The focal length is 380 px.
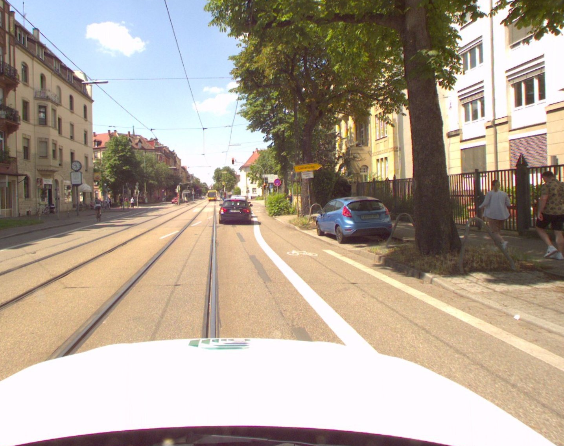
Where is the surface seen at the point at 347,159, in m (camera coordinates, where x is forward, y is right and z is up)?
(38.27, 5.91, 6.17)

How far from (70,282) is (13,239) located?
1071 centimetres

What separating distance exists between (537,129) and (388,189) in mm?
6753

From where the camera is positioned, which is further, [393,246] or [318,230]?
[318,230]

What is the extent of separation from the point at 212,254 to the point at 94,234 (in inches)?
350

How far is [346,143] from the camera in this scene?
39182 mm

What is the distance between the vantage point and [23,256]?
957cm

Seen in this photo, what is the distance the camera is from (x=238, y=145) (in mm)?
52870

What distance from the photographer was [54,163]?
34.5m

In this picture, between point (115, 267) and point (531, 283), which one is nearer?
point (531, 283)

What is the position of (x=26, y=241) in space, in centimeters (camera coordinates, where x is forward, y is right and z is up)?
(1358, -1011, -77)

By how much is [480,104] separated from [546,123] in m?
4.73

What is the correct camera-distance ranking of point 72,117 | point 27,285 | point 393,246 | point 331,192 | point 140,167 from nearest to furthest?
point 27,285
point 393,246
point 331,192
point 72,117
point 140,167

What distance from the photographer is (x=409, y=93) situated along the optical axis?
8793 millimetres

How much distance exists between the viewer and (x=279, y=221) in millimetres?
23922

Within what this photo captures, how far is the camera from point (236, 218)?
786 inches

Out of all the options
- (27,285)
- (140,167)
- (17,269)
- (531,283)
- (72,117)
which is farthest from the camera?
(140,167)

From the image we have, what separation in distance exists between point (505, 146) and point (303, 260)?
16760 mm

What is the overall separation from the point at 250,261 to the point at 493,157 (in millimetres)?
18345

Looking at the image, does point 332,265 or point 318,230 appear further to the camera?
point 318,230

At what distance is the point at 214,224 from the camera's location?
20345 mm

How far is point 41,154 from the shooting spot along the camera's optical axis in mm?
32657

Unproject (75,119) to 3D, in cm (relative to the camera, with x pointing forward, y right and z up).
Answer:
(4272, -2567, 1260)
